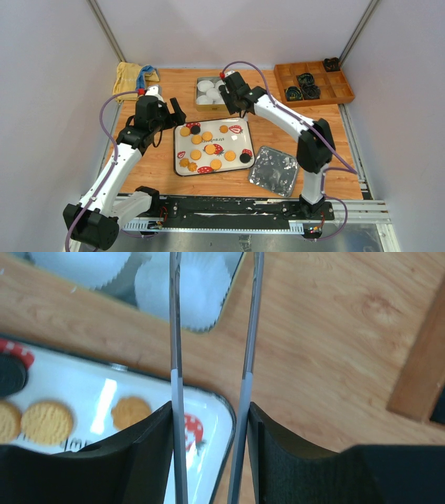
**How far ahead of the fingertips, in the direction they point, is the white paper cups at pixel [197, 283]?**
~144 mm

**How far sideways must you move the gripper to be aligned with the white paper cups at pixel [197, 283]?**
19 mm left

